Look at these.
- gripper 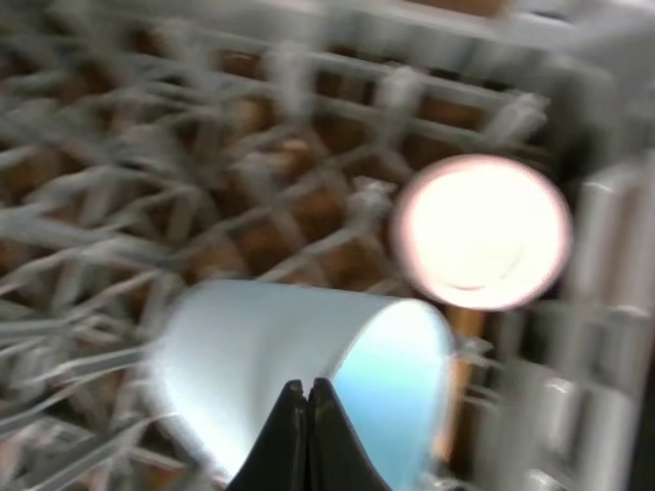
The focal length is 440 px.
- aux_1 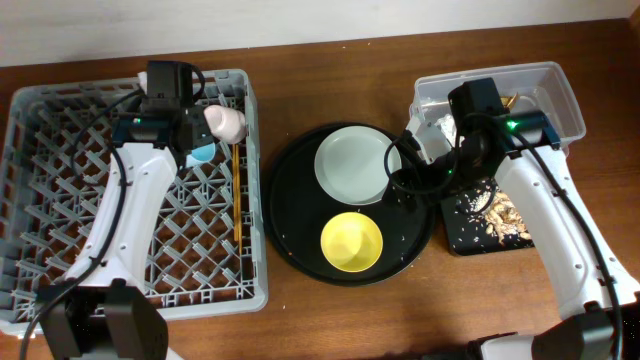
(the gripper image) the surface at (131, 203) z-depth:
27 cm
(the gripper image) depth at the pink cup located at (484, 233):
16 cm
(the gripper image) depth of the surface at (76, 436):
25 cm
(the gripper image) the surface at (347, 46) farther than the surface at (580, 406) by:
9 cm
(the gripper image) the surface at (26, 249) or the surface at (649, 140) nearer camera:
The surface at (649, 140)
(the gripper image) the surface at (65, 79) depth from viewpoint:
28 cm
